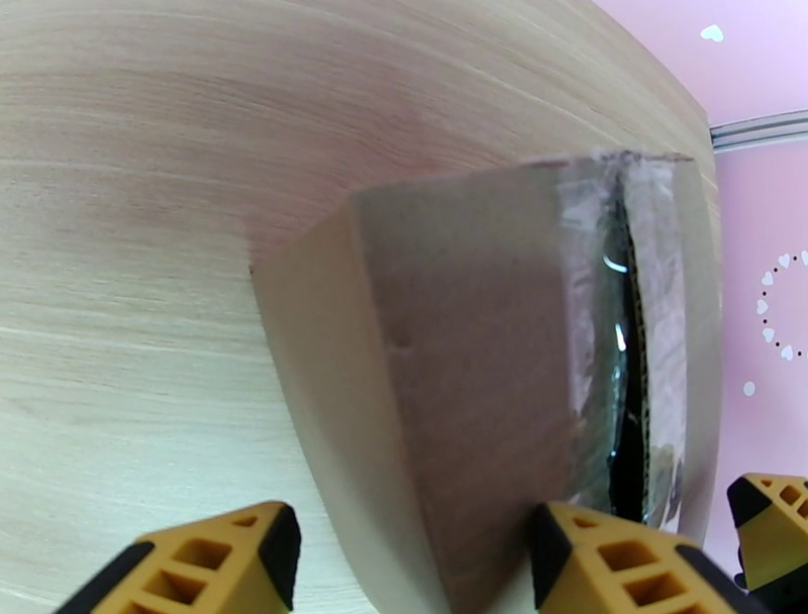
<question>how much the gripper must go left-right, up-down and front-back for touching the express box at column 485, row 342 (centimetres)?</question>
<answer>Go 1.1 centimetres right, 4.6 centimetres up and 0.5 centimetres forward.</answer>
